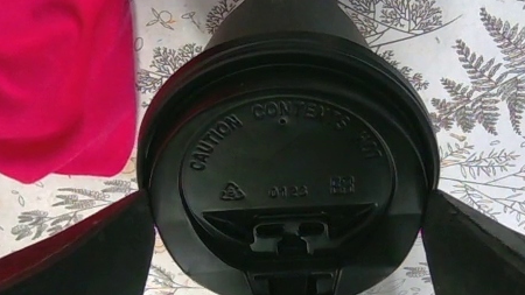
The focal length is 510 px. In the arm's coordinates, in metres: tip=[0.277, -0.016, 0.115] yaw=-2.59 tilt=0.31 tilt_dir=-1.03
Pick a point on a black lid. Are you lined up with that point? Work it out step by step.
Black lid: at (286, 164)
Going straight down, the gripper lands at: (286, 198)
Error right in the picture ≈ 0.000 m
Error up in the picture ≈ 0.017 m
Picture right, in the arm's axes = (cos(yaw), sin(yaw)) = (cos(-2.59), sin(-2.59)) = (-0.852, -0.524)
Picture up, in the arm's axes = (-sin(yaw), cos(yaw)) = (0.524, -0.852)
Move = error right · picture right + error up · picture up = 0.000 · (-0.852, -0.524) + 0.017 · (0.524, -0.852) = (0.009, -0.014) m
Goal = tip + move = (0.277, -0.016) + (0.009, -0.014) = (0.286, -0.030) m
Length of the move = √(0.009² + (-0.014)²) = 0.017 m
Lined up (within 0.02 m)? 0.017 < 0.02, so yes
